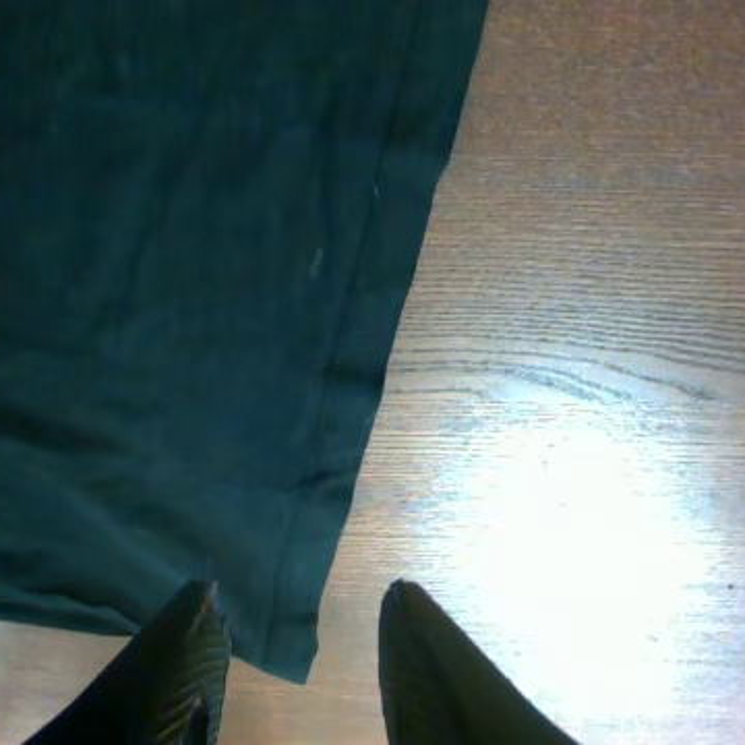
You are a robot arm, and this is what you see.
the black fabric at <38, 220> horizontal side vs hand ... Left.
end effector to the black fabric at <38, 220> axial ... 189 millimeters.
